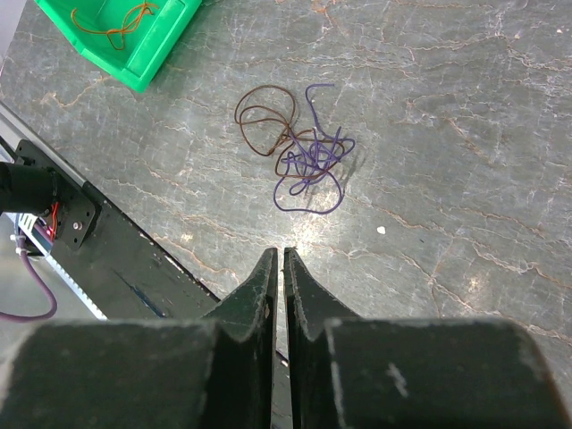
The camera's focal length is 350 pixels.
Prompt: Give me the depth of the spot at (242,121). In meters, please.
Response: The spot at (242,121) sits about 0.360 meters away.

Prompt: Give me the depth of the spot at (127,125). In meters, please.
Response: The spot at (127,125) sits about 0.429 meters away.

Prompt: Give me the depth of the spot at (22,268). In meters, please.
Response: The spot at (22,268) sits about 0.500 meters away.

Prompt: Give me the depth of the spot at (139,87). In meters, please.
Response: The spot at (139,87) sits about 0.380 meters away.

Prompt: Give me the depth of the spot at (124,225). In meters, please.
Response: The spot at (124,225) sits about 0.421 meters away.

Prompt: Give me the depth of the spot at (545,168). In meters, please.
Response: The spot at (545,168) sits about 0.252 meters away.

